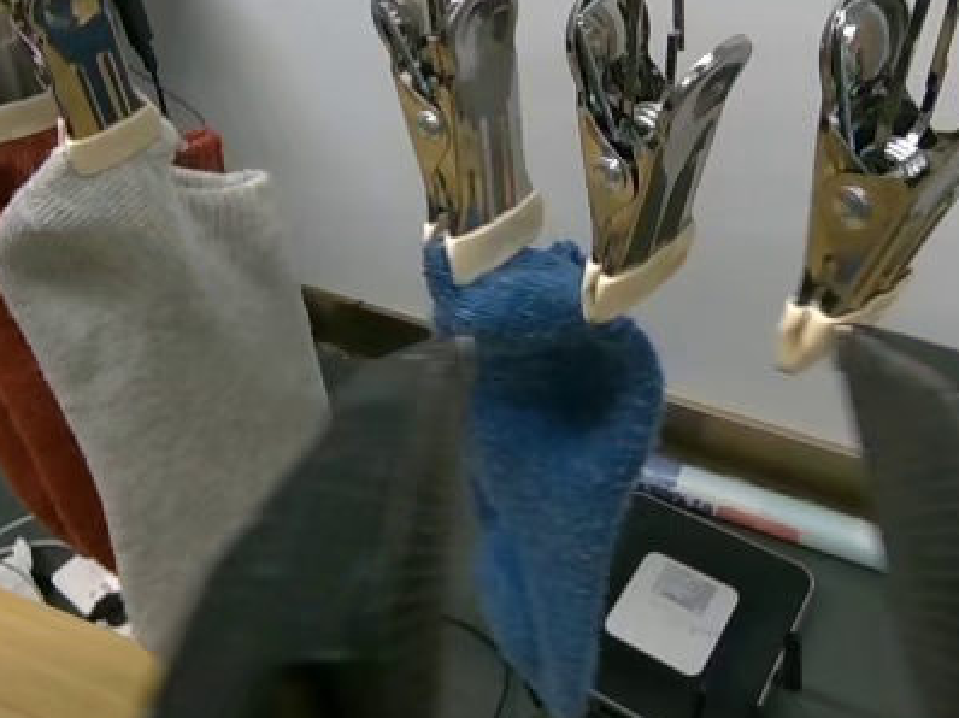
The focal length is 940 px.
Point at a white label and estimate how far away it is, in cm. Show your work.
Location: (683, 613)
Edge pixels: (624, 589), (719, 636)
Apparent span = √((719 − 624)² + (636 − 589)²) = 106 px
True span ≈ 10.6 cm
Depth = focal length × true span / apparent span = 940 × 10.6 / 106 = 94.0 cm
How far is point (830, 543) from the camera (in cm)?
102.0
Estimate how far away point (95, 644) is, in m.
0.311
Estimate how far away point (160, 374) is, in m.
0.245
